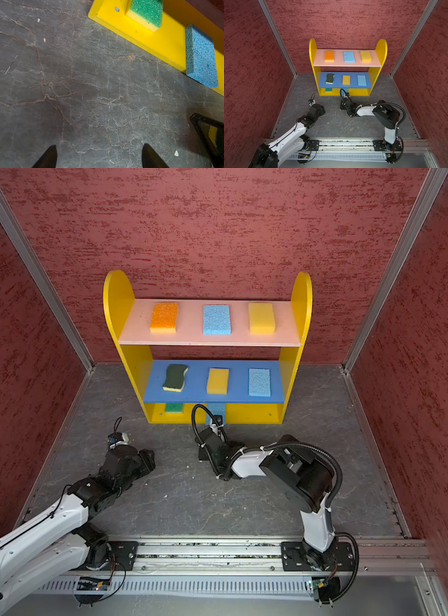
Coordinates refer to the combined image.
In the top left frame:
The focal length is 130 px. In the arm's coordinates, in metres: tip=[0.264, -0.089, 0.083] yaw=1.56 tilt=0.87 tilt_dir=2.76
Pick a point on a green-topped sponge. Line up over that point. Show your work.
Green-topped sponge: at (146, 0)
Where the gripper would land: (73, 141)
Offset right in the image ≈ 0.115 m
Offset up in the image ≈ 0.220 m
Image right, in the arm's axes = (cos(yaw), sin(yaw)) = (cos(1.56), sin(1.56)) = (0.011, 1.000)
Image up, in the arm's axes = (-sin(yaw), cos(yaw)) = (-1.000, 0.011)
Move = offset right * image right + offset up * image up = 0.115 * (0.011, 1.000) + 0.220 * (-1.000, 0.011) = (-0.219, 0.117) m
Target = tip + move = (0.264, -0.089) + (-0.219, 0.117) = (0.045, 0.028) m
Distance to move = sqrt((-0.219)^2 + 0.117^2) = 0.248 m
Lined up to begin with (within 0.02 m)? 0.248 >= 0.02, so no
